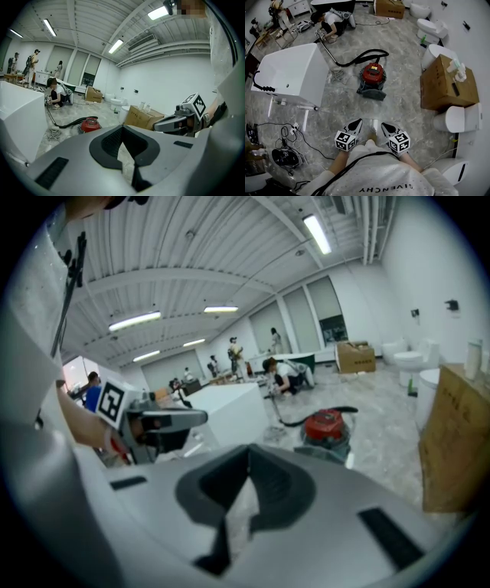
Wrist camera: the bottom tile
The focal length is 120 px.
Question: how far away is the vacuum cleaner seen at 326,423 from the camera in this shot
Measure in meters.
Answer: 0.553 meters

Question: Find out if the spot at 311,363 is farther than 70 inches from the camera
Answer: yes

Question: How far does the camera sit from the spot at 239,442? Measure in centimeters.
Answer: 111.6 centimeters

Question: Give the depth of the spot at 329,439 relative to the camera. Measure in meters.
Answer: 0.493 meters

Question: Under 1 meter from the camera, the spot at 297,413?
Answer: no

